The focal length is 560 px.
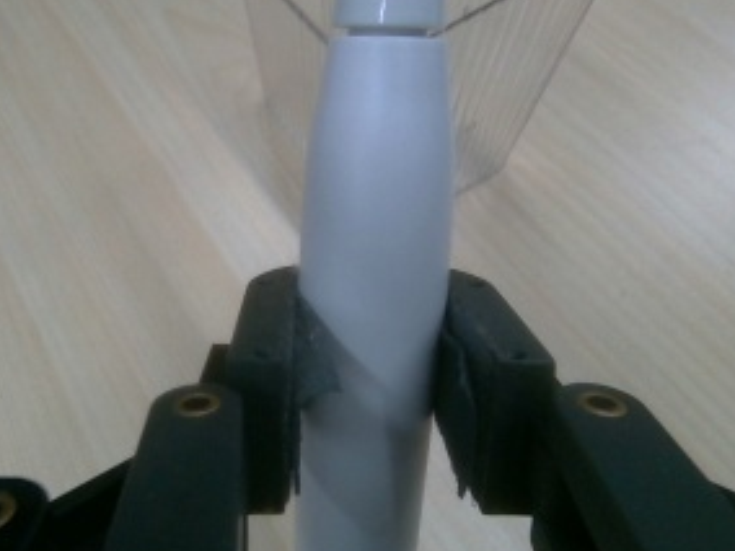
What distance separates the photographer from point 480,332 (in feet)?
0.271

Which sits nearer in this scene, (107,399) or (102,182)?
(107,399)

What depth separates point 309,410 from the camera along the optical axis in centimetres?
9.3

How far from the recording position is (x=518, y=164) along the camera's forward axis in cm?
27.3

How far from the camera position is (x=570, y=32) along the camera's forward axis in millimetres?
197

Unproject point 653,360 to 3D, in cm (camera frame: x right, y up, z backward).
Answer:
(11.2, -3.4, -23.3)

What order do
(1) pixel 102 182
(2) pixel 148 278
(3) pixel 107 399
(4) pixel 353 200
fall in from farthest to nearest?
(1) pixel 102 182 → (2) pixel 148 278 → (3) pixel 107 399 → (4) pixel 353 200

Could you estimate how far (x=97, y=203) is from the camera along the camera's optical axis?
246 millimetres

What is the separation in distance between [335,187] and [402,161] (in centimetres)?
1.0

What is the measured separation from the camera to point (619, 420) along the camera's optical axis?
69 mm

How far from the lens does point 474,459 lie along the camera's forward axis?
0.081 meters

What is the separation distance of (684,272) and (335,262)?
8.56 inches

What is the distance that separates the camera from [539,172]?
272mm

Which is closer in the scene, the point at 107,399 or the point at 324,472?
the point at 324,472

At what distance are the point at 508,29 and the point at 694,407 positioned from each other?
15.7 centimetres

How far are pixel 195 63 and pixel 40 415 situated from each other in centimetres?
19.1

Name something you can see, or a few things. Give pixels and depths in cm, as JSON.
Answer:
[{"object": "toothbrush", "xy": [379, 259], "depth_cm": 8.4}, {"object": "cup", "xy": [500, 81], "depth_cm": 19.6}]

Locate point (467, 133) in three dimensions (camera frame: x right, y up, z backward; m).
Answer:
(0.036, 0.053, -0.213)
